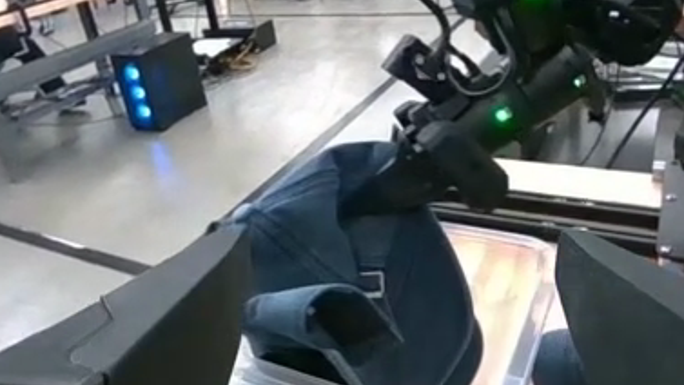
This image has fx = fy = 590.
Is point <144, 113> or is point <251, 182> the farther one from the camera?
Point <144, 113>
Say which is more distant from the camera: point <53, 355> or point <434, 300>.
Point <434, 300>
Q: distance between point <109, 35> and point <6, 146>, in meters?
0.87 m
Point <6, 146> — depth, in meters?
3.23 m
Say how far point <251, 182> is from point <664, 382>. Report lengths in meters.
2.80 m
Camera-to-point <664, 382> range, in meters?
0.08 m
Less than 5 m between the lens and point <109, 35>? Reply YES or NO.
YES
